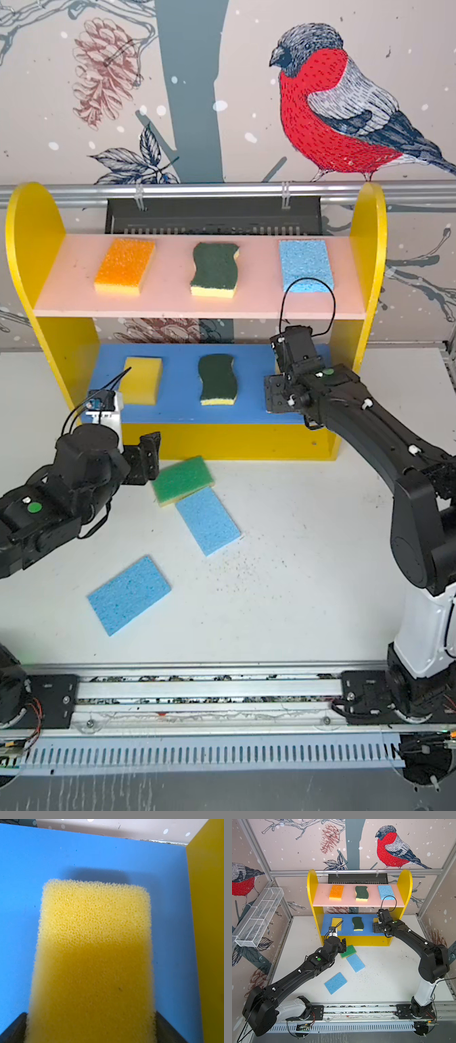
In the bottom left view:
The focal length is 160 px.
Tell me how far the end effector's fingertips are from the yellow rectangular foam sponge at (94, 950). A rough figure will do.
It measures 4cm.
